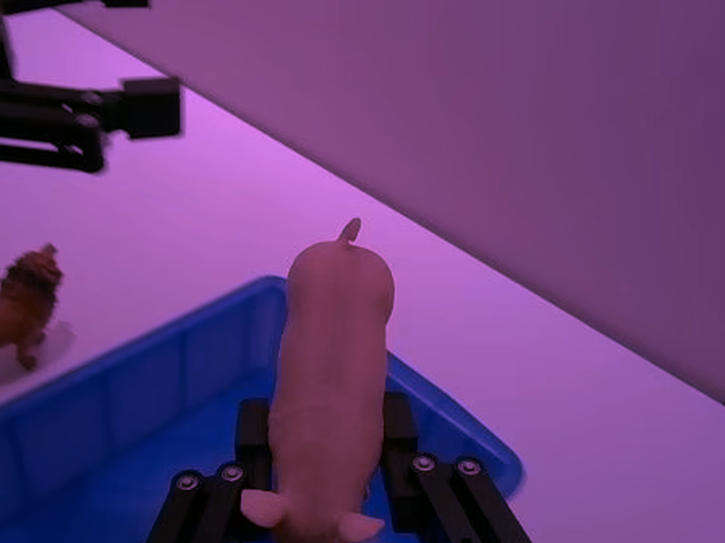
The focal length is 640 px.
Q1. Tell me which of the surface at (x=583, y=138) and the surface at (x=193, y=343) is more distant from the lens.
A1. the surface at (x=583, y=138)

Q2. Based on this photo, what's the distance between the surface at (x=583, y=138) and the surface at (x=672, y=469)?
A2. 0.232 metres

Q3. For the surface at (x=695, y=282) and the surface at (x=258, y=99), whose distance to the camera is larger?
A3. the surface at (x=258, y=99)

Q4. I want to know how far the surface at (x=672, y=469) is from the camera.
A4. 0.416 metres

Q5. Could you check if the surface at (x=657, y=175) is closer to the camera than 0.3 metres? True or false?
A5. false

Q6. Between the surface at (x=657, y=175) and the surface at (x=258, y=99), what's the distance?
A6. 0.401 metres

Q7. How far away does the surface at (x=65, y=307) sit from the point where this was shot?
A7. 0.427 metres

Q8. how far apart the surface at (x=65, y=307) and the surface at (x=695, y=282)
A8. 0.439 metres

